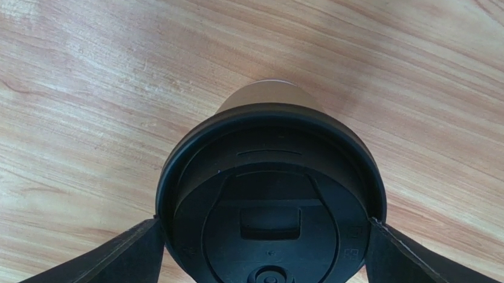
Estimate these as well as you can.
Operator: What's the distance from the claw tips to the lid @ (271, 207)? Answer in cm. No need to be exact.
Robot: approx 2 centimetres
